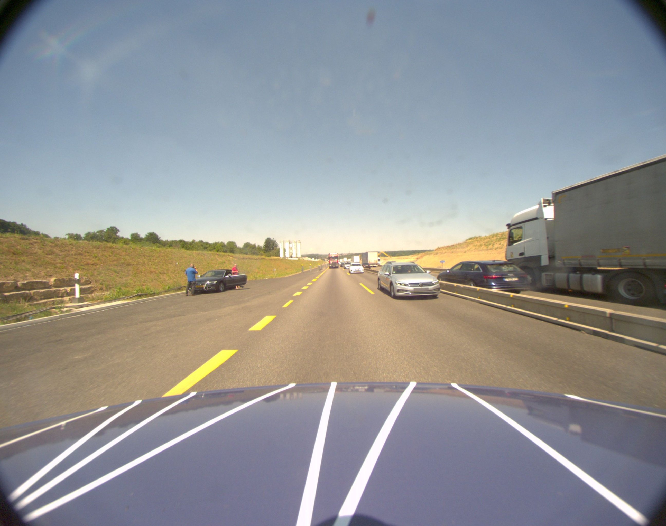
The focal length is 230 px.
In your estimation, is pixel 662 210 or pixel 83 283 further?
pixel 83 283

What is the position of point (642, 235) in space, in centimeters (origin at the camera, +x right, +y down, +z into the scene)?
(842, -83, 640)

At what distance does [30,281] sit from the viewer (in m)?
9.72

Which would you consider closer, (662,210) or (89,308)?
(662,210)

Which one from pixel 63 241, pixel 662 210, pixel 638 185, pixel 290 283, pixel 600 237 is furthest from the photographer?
pixel 290 283

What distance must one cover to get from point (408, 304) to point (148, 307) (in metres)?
11.2

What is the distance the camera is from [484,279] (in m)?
8.63

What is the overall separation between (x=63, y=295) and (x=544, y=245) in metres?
20.7

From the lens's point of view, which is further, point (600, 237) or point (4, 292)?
point (4, 292)

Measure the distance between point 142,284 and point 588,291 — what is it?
69.0ft

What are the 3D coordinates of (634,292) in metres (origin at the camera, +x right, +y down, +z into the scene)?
(8.65, 0.79, 6.74)

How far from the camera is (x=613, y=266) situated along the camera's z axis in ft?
23.4

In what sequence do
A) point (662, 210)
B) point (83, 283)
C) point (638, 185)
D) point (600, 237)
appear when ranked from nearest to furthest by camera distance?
point (662, 210) < point (638, 185) < point (600, 237) < point (83, 283)

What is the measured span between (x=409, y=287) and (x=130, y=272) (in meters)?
16.7

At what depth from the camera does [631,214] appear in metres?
6.62

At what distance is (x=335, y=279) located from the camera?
2231 cm

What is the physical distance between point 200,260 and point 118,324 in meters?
17.7

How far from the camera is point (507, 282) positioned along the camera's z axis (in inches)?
303

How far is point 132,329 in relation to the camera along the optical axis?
671 centimetres

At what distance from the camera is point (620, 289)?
6955mm

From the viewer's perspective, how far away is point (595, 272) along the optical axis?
8.73 meters

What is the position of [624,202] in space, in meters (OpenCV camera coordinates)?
(8.38, -1.83, 6.76)

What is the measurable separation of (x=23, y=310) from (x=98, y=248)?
772 centimetres
